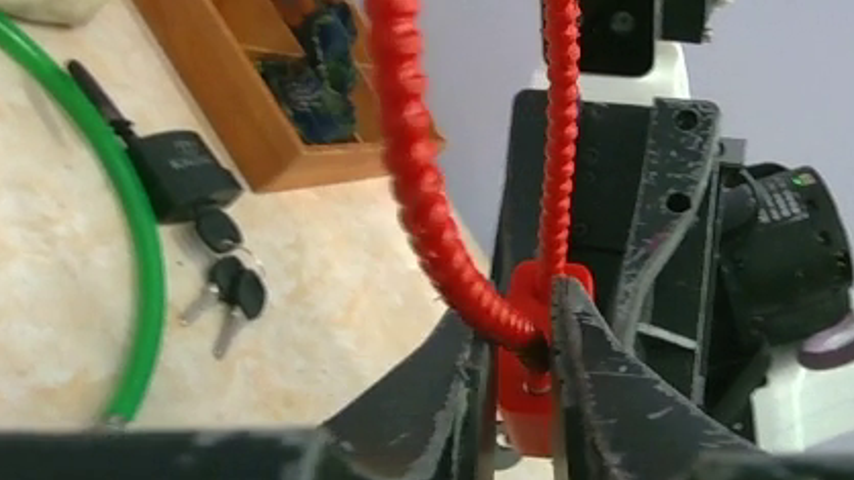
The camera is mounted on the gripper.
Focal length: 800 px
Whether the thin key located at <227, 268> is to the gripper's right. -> no
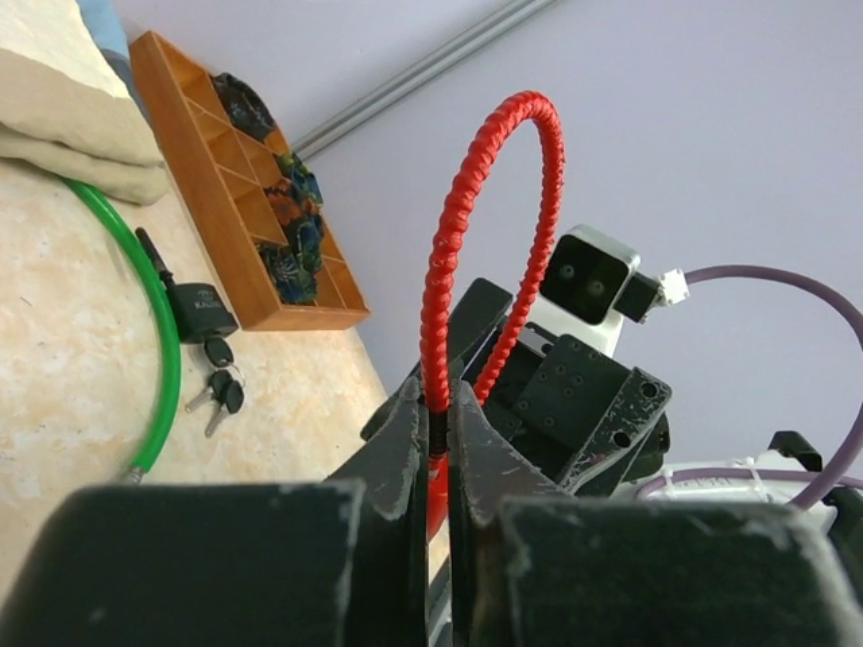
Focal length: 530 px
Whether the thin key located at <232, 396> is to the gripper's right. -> no
